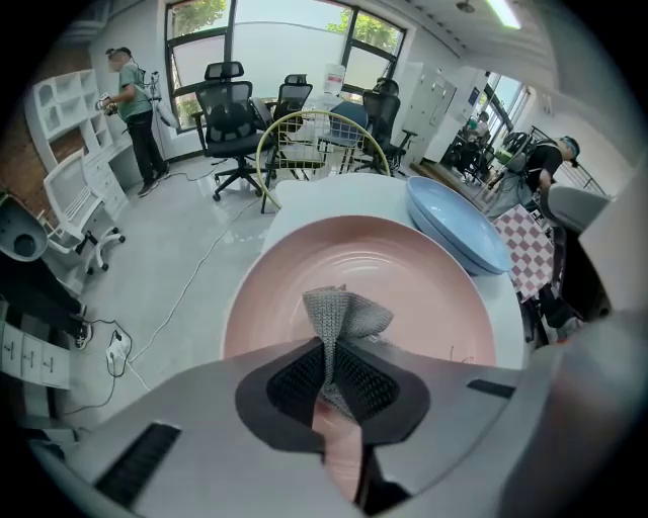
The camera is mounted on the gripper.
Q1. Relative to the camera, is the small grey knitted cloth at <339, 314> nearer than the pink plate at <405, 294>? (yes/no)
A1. yes

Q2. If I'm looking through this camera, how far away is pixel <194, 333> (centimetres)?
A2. 60.2 centimetres

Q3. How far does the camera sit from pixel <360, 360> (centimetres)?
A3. 7.0 centimetres

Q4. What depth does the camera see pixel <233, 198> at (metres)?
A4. 1.167 metres

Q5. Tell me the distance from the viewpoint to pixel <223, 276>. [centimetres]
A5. 79.5 centimetres

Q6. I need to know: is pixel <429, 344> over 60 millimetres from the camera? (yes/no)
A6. yes

